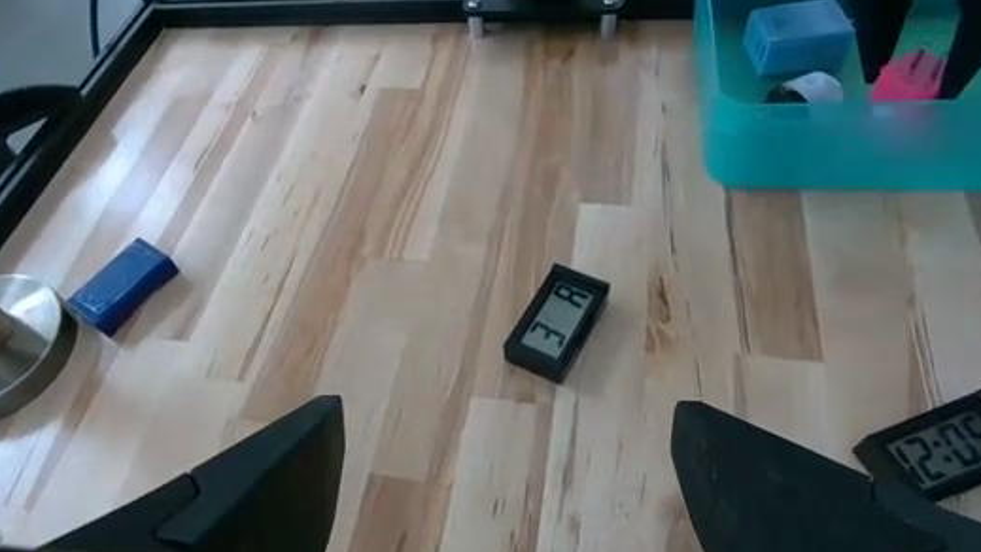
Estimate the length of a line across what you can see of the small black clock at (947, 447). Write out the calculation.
True size ~ 3.6 cm
Endpoints: (932, 409), (966, 491)
Size in pixels = sqrt((966 - 932)**2 + (491 - 409)**2) = 89 px
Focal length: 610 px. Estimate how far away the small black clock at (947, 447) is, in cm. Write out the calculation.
Distance = focal length * true size / size in pixels = 610 * 3.6 / 89 = 24.7 cm
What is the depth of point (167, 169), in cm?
46.2
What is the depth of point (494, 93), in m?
0.461
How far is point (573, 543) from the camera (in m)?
0.278
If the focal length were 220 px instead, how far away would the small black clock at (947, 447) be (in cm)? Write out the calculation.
Distance = focal length * true size / size in pixels = 220 * 3.6 / 89 = 8.9 cm
